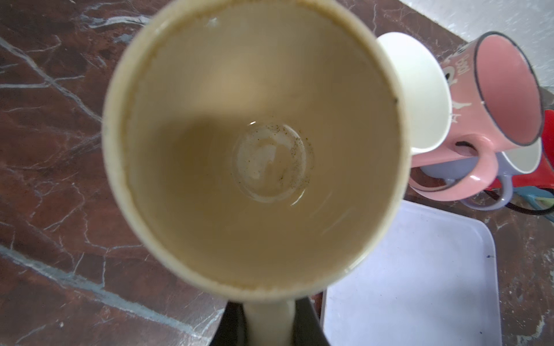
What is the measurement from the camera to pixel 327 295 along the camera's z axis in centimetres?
19.8

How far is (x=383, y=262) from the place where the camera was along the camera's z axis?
0.227m

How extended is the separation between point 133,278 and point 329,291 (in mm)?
178

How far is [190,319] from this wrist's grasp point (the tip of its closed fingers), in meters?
0.117

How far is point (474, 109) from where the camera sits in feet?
0.456

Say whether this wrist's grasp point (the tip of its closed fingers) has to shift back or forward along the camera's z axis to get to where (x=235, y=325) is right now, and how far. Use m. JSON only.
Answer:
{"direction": "back", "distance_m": 0.036}

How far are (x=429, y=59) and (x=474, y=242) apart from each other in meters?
0.278

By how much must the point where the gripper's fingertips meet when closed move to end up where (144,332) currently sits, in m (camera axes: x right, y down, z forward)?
(-0.102, 0.066, 0.057)

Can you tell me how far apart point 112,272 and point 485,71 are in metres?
0.358

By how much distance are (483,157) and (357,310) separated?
175 mm

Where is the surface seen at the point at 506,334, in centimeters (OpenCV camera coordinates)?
(33.3, 21.8, 28.0)

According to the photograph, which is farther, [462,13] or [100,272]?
[462,13]

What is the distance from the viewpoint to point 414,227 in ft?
0.817

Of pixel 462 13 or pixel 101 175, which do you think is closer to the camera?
pixel 101 175

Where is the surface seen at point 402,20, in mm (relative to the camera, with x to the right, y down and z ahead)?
(202, -226, 309)

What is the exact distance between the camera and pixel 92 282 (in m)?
0.146

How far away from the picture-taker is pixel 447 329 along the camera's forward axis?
0.243 m

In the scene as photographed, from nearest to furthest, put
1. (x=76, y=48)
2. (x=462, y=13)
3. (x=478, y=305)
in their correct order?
(x=76, y=48) → (x=478, y=305) → (x=462, y=13)

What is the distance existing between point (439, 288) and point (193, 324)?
0.962ft

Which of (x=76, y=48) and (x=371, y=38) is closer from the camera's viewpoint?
(x=371, y=38)

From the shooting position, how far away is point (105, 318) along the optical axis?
14.5 cm

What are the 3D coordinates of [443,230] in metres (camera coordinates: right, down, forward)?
(0.229, 0.074, 0.265)

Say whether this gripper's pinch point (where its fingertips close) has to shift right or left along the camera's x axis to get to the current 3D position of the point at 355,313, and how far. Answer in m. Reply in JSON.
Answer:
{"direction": "right", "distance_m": 0.085}

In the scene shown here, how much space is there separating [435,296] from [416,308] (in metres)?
0.035

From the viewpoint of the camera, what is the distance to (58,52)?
16.0cm

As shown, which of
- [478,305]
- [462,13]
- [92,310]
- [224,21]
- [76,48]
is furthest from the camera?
[462,13]

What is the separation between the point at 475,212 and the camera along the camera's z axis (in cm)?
29.7
